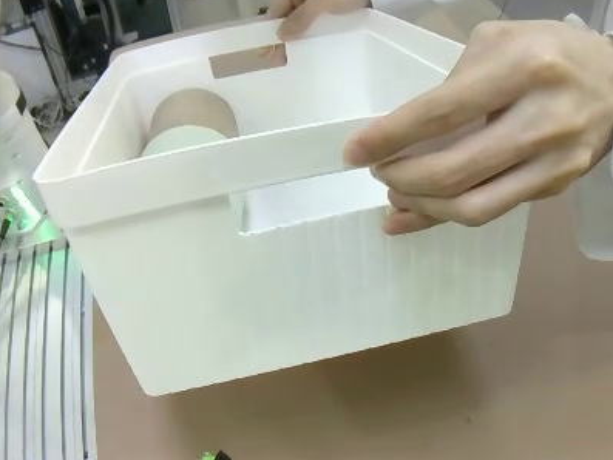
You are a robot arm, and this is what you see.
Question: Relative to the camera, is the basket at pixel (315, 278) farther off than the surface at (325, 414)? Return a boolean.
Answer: false

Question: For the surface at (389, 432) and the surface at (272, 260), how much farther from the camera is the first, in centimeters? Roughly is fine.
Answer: 16 centimetres

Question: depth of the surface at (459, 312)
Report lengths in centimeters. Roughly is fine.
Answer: 36 centimetres

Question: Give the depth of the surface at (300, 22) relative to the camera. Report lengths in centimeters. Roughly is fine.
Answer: 54 centimetres

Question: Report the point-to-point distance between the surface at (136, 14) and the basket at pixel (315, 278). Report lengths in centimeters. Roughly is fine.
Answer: 274 centimetres

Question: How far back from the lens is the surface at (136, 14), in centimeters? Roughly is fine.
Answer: 265 centimetres

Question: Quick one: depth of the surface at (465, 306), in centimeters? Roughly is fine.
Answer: 36 centimetres

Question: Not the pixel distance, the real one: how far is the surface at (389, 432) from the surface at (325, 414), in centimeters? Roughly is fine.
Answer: 6 centimetres

